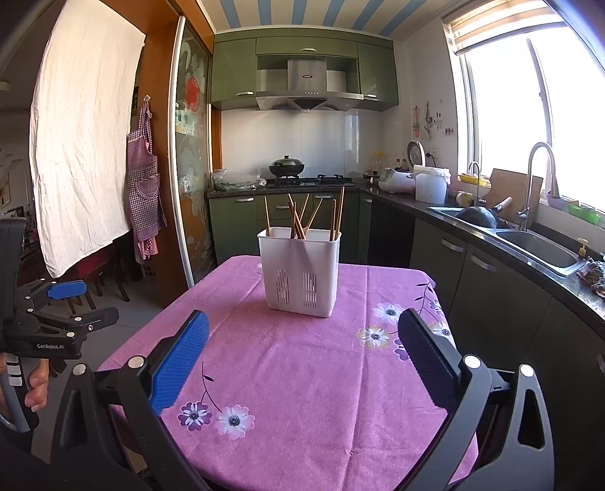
Query: Wider than 7cm? I mean the white bin at 299,270.
(1) No (2) Yes
Result: 2
Query: Which is closest to the camera between the pink flowered cloth at 286,401 and the white bin at 299,270?
(1) the white bin (2) the pink flowered cloth
Result: 2
